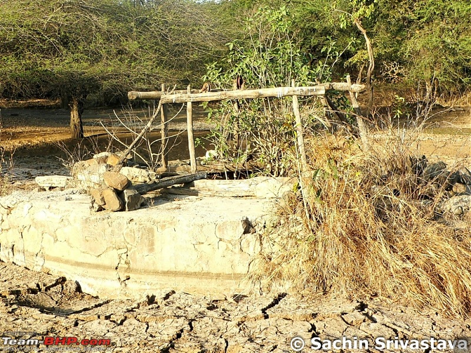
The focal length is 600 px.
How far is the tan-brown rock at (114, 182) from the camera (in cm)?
520.3
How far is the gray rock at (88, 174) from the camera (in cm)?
604.1
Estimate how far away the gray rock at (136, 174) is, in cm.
596.9
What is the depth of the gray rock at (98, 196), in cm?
517.6
